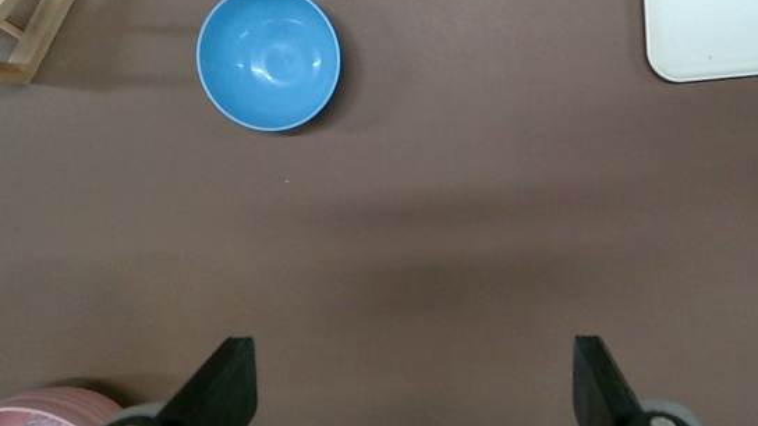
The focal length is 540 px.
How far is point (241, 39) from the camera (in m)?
0.52
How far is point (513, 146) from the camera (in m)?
0.56
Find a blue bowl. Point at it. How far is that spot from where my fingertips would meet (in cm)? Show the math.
Where the fingertips would meet: pixel (416, 347), depth ~ 16.4 cm
Blue bowl: pixel (268, 54), depth ~ 53.7 cm
Ahead = object depth - fingertip depth = 53.7 - 16.4 = 37.3 cm
Right of the fingertips ~ -17.1 cm
Down from the fingertips ~ -15.1 cm
Distance = sqrt(ahead**2 + right**2 + down**2) = sqrt(37.3**2 + (-17.1)**2 + (-15.1)**2) = 43.7 cm
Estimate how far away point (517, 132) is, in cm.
55.4
